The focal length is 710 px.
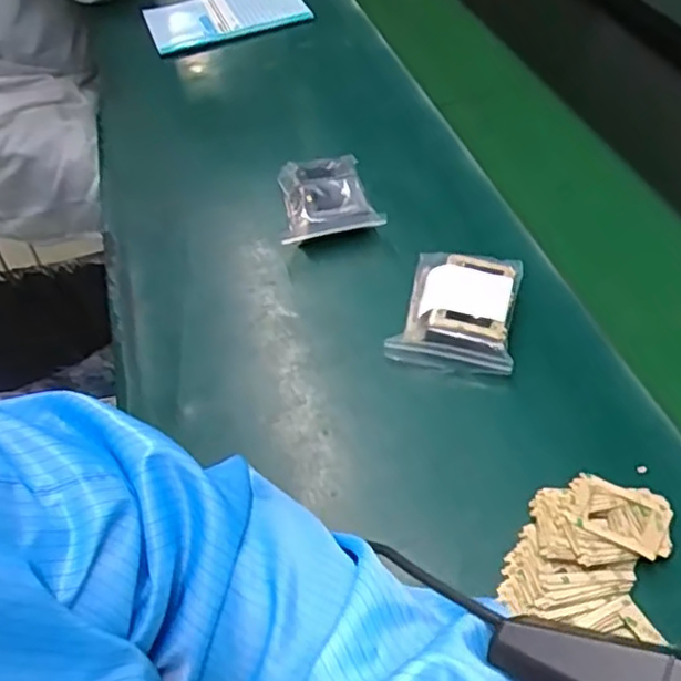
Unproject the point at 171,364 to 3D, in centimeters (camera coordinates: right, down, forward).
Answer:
(-13.0, 1.9, 54.7)

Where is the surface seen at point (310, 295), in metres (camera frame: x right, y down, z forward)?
(-0.025, -0.037, 0.583)

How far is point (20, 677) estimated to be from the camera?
23.8 centimetres

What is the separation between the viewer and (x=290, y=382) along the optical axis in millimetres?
525

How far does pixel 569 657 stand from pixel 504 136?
5.128ft

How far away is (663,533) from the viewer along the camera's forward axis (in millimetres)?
403

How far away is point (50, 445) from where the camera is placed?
29.0 centimetres

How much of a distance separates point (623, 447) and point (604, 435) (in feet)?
0.046

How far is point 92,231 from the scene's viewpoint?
4.054 feet

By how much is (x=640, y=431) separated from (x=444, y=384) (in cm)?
13.2

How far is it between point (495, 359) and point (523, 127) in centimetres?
128.1

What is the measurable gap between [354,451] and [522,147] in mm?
1330

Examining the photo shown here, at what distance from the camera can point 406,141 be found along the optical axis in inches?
27.68

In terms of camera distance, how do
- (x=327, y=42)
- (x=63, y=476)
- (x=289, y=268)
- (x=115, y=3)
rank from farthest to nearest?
(x=115, y=3) > (x=327, y=42) > (x=289, y=268) > (x=63, y=476)

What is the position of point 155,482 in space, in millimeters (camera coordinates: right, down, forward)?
(-82, 63, 316)

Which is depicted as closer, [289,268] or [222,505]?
[222,505]

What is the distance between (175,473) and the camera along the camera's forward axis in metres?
0.320

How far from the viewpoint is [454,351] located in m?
0.506

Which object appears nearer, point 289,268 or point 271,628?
point 271,628

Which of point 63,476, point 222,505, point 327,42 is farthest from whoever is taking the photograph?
point 327,42

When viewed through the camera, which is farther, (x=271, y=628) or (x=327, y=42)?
(x=327, y=42)

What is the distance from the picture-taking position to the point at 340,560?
1.064ft

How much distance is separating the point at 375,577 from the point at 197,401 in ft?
0.828
